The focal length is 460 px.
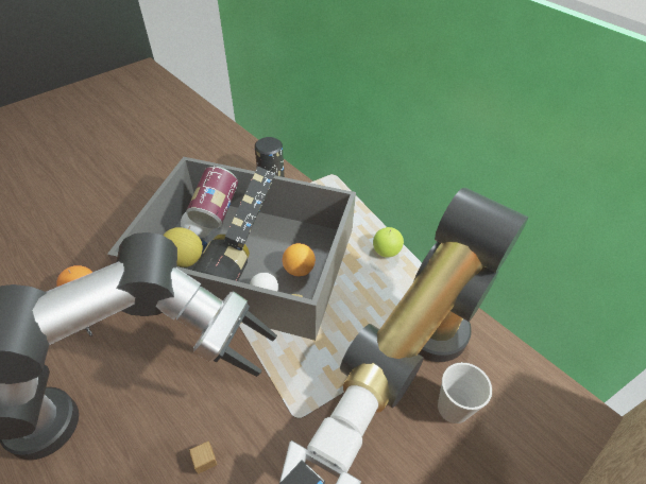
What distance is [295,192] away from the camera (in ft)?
3.329

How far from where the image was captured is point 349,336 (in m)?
0.881

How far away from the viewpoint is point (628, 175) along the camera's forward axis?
0.876m

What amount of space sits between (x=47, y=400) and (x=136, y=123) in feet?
2.800

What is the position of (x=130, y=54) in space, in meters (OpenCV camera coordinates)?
(-0.637, -0.619, 1.539)

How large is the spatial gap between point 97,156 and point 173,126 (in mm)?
221

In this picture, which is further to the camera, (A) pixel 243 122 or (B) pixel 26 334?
(A) pixel 243 122

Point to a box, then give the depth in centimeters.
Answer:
(249, 209), 90.3 centimeters

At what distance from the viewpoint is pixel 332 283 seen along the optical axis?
0.926 meters

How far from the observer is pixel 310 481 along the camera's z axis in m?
0.545

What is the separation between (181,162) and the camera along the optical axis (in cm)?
103.0

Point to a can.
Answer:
(213, 197)

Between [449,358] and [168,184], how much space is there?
674 mm

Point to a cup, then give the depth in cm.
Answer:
(463, 391), 79.1 cm

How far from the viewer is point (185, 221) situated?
3.175ft

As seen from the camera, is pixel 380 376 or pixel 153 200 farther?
pixel 153 200

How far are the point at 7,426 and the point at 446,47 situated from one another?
3.537 feet

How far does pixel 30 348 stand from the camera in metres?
0.532

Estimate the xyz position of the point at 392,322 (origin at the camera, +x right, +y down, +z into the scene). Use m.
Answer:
(0.113, 0.130, 0.741)
